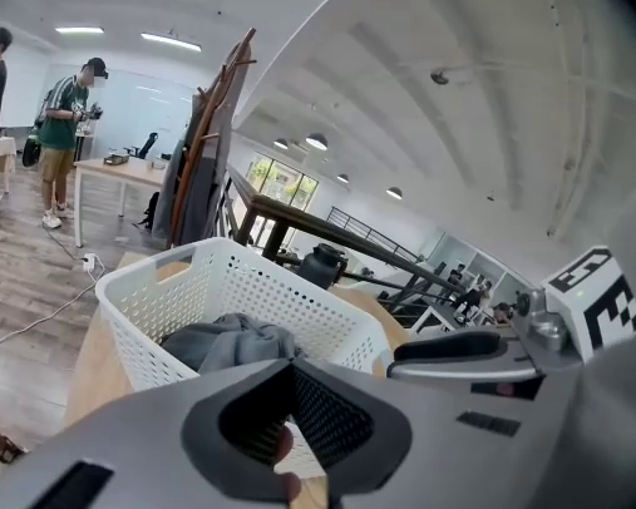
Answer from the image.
depth order the spot at (452, 159) vs the spot at (323, 258) - farther	the spot at (452, 159)
point-to-point distance the spot at (172, 365)–the spot at (330, 332)	11 inches
camera-to-spot at (172, 365) distance	4 inches
range to the spot at (346, 337)	14 inches
straight-line distance the spot at (346, 337) to the spot at (307, 309)	4 inches
the spot at (330, 332) range from camera	14 inches
